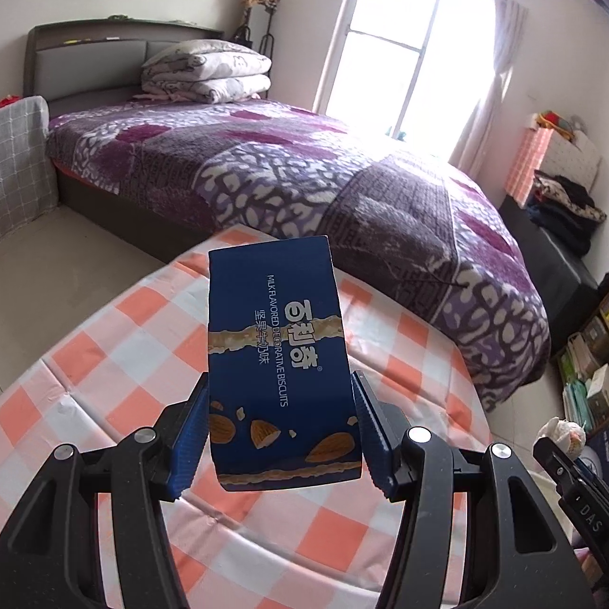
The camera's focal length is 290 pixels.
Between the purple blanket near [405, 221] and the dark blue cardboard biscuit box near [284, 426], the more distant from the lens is the purple blanket.
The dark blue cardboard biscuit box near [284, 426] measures 5 cm across.
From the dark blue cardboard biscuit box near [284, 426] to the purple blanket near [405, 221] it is 52 cm.
